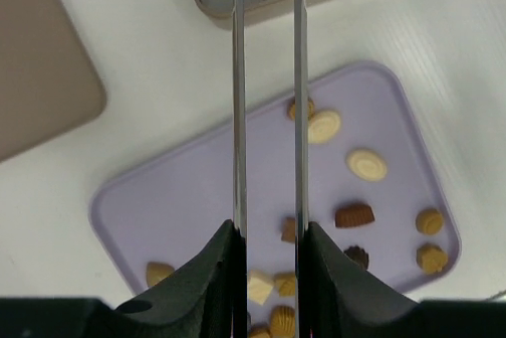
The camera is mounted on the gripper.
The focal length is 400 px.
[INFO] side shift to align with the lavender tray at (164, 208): left 10 cm
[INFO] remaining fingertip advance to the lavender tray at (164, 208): 14 cm
